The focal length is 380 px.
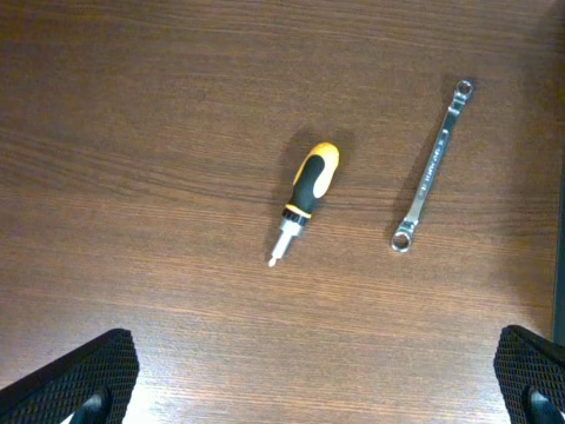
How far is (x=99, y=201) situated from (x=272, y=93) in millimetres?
194

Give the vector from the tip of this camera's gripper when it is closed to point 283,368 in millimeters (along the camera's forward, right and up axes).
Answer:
(252, -7, -107)

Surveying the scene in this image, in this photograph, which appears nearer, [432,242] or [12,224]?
[432,242]

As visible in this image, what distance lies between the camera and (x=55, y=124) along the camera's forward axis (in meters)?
0.391

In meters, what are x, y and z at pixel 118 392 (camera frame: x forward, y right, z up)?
(0.091, -0.038, -0.042)

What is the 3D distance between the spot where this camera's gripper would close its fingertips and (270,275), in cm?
26.1

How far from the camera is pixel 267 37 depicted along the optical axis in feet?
1.217

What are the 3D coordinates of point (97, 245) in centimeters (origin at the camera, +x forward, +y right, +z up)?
(37.7, -17.3, -3.2)

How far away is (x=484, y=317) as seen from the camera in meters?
0.326

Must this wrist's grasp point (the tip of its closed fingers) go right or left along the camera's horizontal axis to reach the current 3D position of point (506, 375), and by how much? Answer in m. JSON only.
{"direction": "right", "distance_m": 0.045}

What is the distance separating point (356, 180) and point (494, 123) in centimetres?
14.0

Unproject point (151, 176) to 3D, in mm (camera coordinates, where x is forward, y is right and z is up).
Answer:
(375, -123, 34)

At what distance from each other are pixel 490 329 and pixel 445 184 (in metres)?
0.136

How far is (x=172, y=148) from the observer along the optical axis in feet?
1.229

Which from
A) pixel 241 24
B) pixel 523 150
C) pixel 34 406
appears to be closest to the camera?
pixel 34 406

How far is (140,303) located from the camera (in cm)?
36.8

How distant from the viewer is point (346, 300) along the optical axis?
1.127 feet

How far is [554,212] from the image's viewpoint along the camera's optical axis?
1.065 feet

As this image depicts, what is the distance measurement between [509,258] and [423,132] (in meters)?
0.139

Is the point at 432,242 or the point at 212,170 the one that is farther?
the point at 212,170

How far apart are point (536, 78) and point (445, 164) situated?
0.119m

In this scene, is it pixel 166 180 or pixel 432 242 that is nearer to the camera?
pixel 432 242

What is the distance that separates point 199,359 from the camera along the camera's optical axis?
1.170ft

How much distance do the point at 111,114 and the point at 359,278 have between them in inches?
11.19

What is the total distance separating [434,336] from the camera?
0.331 m

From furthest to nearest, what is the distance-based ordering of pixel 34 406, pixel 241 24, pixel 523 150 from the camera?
pixel 241 24
pixel 523 150
pixel 34 406

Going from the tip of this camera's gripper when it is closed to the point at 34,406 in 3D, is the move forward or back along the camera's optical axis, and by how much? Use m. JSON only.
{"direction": "back", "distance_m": 0.028}
